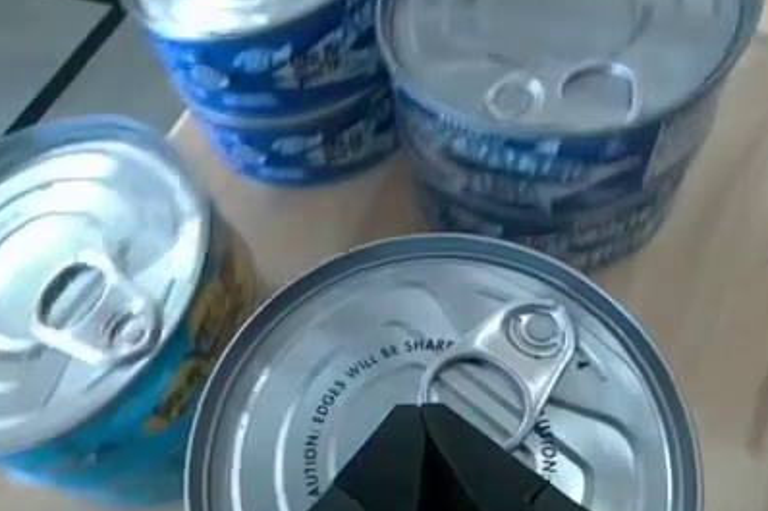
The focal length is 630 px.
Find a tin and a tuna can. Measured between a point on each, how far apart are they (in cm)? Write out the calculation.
Tin: pixel (350, 348), depth: about 11.0 cm
Tuna can: pixel (263, 39), depth: about 18.0 cm
Difference in the image plane: about 9.1 cm
Depth difference = 18.0 - 11.0 = 7.0 cm
Straight-line distance = sqrt(difference in the image plane^2 + depth difference^2) = sqrt(9.1^2 + 7.0^2) = 11.5 cm
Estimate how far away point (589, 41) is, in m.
0.162
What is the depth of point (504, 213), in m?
0.178
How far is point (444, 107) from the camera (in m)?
0.160
